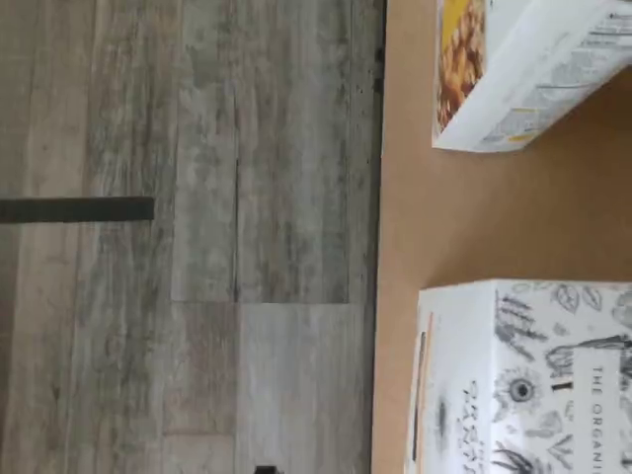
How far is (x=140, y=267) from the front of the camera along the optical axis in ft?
1.488

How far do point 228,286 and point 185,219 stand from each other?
62 mm

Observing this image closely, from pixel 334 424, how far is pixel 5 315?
260mm

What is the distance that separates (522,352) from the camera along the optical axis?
19.1 cm

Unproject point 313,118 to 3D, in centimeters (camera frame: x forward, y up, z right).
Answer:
(46.4, 10.1, -0.9)

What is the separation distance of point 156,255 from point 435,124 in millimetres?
229

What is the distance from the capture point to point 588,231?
0.379 meters

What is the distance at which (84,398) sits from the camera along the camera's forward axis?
444 mm

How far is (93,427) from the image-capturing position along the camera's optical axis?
44.2 centimetres

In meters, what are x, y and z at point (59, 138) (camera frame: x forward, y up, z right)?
(0.466, 0.085, -0.206)

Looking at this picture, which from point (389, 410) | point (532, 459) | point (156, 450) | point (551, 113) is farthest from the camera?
point (156, 450)

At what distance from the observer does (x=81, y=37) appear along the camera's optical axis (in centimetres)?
47.4

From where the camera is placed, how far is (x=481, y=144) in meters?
0.362

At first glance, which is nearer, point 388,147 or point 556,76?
point 556,76

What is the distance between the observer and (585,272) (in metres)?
0.376

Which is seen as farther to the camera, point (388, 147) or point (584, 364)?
point (388, 147)

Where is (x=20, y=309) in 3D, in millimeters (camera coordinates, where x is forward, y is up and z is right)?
(452, -46, -230)

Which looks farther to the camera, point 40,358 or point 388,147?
point 40,358

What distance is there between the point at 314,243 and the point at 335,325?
0.064m

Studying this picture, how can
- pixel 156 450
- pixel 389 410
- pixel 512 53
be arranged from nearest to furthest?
pixel 512 53 < pixel 389 410 < pixel 156 450

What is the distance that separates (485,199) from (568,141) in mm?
65

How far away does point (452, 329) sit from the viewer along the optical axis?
255mm

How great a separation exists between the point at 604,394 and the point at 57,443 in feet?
1.292
